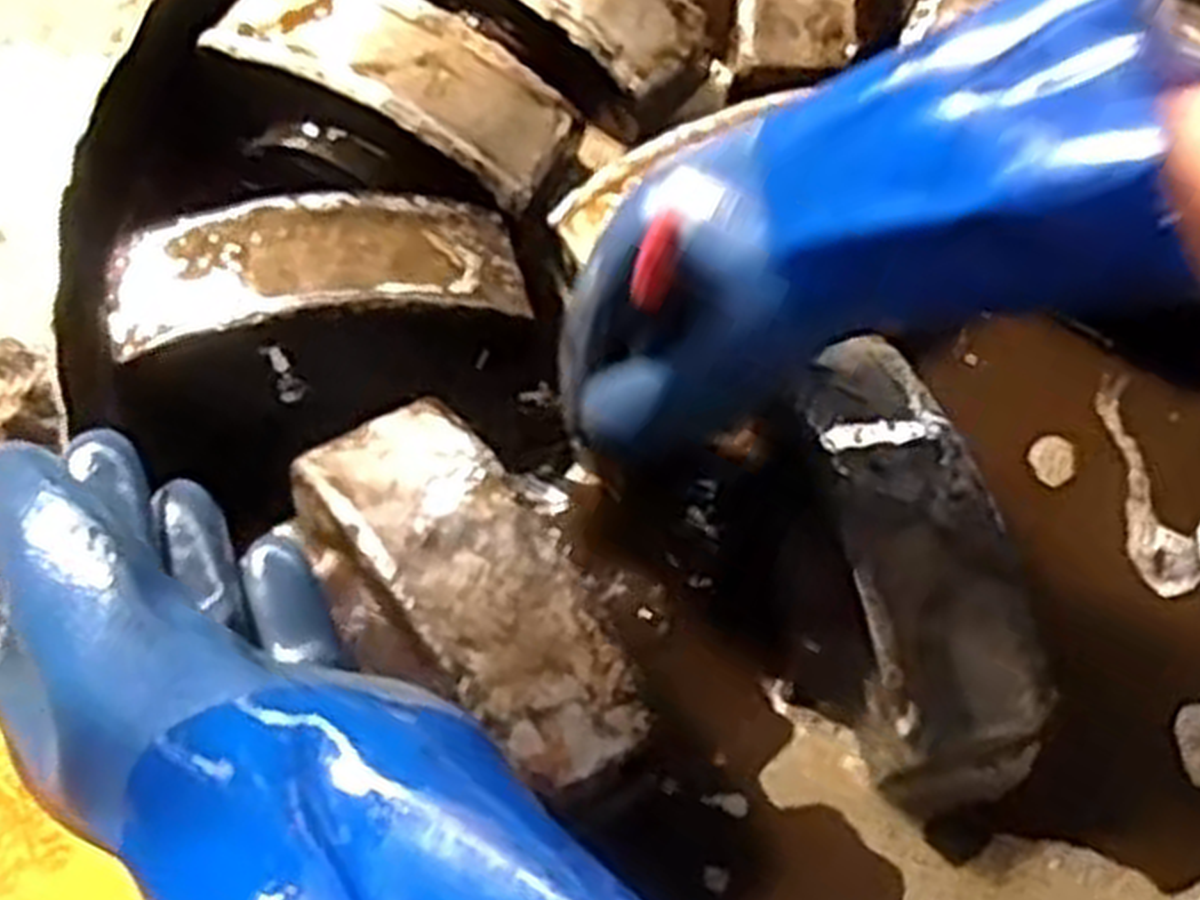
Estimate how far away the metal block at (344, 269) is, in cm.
55.5
